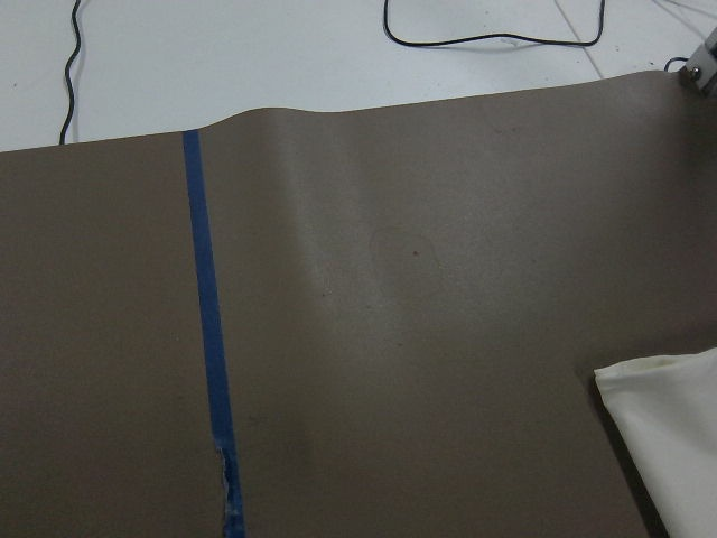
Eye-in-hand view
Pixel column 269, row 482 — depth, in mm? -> 246
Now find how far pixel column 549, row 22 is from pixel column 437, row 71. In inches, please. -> 6.3
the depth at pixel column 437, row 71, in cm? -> 53.7
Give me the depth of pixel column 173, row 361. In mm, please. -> 270
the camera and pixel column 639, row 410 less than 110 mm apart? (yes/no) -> no
